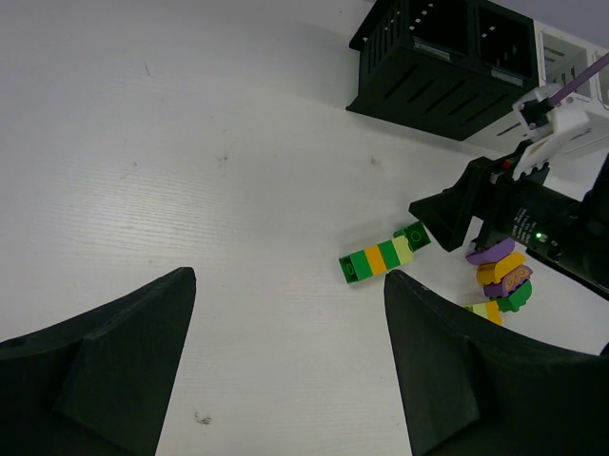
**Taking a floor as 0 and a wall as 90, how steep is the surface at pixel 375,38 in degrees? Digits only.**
84

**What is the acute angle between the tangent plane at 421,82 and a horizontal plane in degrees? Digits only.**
89

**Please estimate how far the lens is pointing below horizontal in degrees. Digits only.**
67

